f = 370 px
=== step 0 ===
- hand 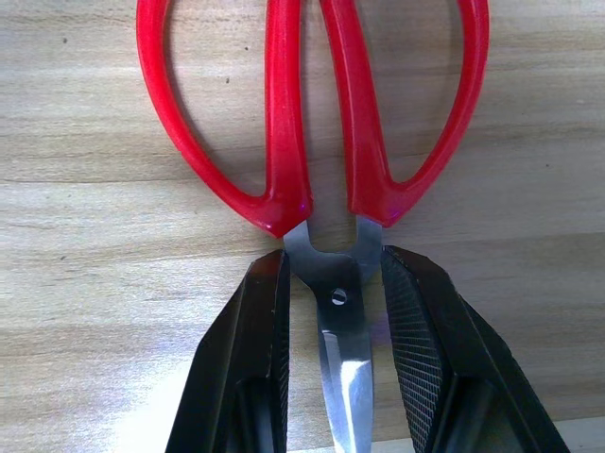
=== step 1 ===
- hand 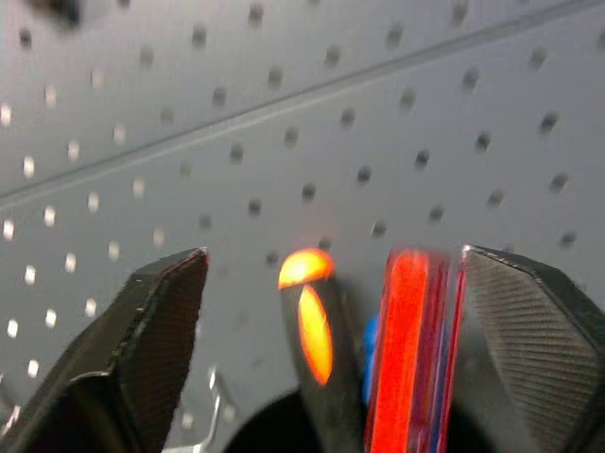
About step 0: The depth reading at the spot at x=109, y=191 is 0.100 m.
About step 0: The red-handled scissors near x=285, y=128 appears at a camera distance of 0.097 m.
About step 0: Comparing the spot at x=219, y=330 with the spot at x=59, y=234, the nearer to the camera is the spot at x=219, y=330.
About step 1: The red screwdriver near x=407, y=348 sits 0.123 m from the camera.
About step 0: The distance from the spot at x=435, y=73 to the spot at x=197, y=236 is 0.081 m.
